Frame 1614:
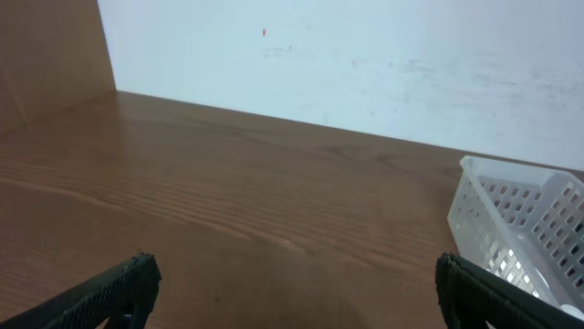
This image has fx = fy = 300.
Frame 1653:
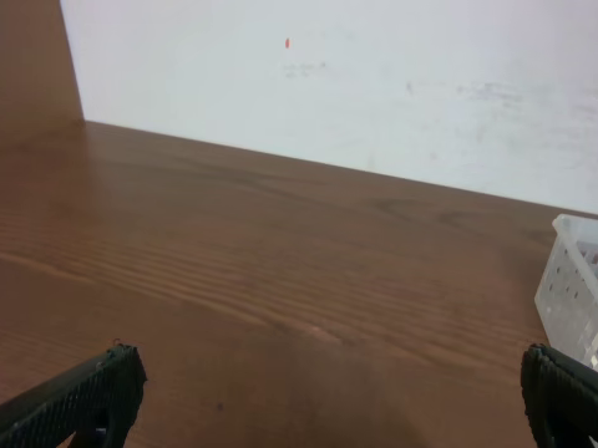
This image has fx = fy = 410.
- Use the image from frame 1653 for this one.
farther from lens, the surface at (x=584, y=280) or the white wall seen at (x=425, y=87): white wall seen at (x=425, y=87)
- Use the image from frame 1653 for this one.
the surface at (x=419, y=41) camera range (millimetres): 519
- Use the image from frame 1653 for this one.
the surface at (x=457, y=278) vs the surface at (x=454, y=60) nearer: surface at (x=457, y=278)
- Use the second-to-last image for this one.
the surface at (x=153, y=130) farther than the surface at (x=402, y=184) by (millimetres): 74
